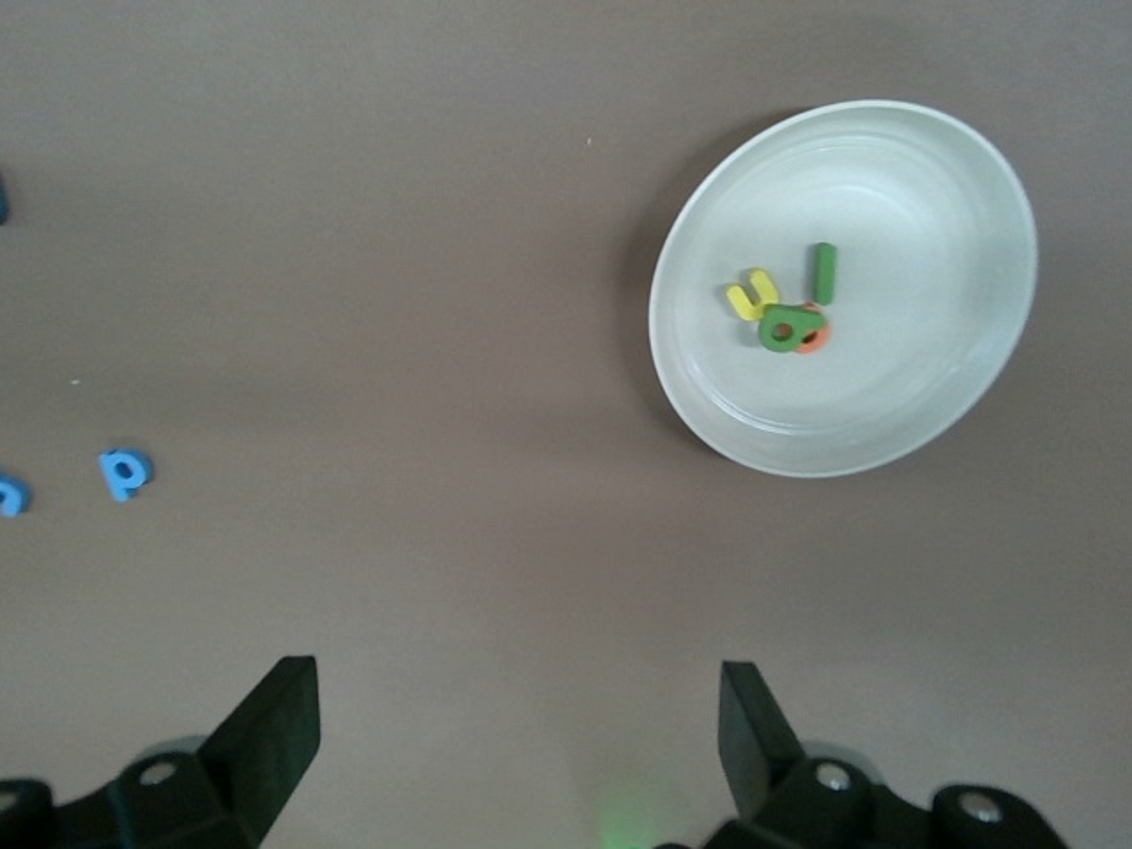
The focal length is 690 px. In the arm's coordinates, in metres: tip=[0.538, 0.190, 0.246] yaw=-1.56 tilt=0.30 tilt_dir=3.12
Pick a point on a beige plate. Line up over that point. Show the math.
Beige plate: pixel (846, 289)
Going straight down, the gripper lands at: (549, 354)
Offset right in the picture ~ 0.162 m
Offset up in the picture ~ 0.037 m
Picture right, in the arm's axes = (cos(yaw), sin(yaw)) = (cos(-1.56), sin(-1.56)) = (0.011, -1.000)
Picture up, in the arm's axes = (-sin(yaw), cos(yaw)) = (1.000, 0.011)
Move = offset right * picture right + offset up * picture up = 0.162 * (0.011, -1.000) + 0.037 * (1.000, 0.011) = (0.039, -0.162) m
New position = tip + move = (0.538, 0.190) + (0.039, -0.162) = (0.577, 0.028) m
Length of the move = sqrt(0.039**2 + (-0.162)**2) = 0.167 m
Lined up before moving (within 0.02 m)? 0.167 >= 0.02, so no
